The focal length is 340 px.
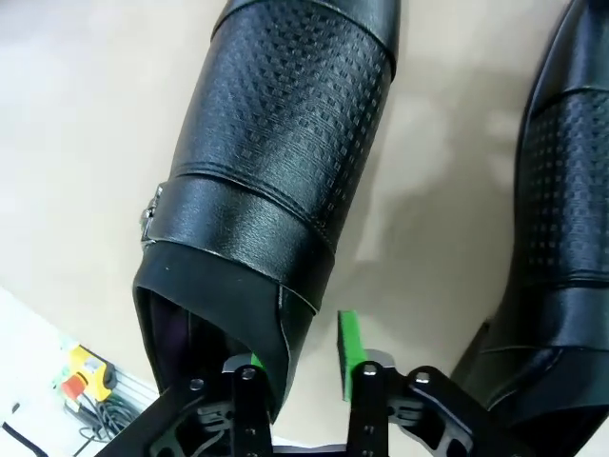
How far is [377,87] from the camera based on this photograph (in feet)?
0.40

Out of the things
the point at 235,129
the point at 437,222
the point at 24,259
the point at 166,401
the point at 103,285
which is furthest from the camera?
the point at 24,259

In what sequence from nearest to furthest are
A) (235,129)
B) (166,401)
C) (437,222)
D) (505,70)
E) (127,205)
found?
(166,401), (235,129), (505,70), (437,222), (127,205)

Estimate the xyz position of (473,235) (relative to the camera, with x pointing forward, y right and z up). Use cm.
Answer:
(16.6, 8.8, 0.0)

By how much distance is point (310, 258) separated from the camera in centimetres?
11.9

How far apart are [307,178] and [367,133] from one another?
3.4 cm

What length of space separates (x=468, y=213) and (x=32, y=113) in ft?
1.08

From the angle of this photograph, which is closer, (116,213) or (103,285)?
(116,213)

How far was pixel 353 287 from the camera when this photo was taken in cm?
19.4

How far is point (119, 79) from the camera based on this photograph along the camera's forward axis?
184mm

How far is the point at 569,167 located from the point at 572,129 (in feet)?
0.05

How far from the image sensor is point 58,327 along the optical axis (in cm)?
30.5

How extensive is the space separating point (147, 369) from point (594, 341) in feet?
1.06

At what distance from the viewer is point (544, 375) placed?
0.290 feet

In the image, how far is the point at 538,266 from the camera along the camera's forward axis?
0.11m

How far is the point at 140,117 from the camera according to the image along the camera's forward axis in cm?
19.0

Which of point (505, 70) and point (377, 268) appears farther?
point (377, 268)

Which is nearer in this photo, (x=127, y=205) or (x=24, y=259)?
(x=127, y=205)

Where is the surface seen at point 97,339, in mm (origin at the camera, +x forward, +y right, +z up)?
(286, -201, -101)

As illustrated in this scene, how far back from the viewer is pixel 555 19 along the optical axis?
0.370ft

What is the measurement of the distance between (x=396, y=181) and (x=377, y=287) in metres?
0.06

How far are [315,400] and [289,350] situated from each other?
150 millimetres

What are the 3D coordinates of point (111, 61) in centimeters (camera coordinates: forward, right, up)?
(18.0, -12.5, 11.3)
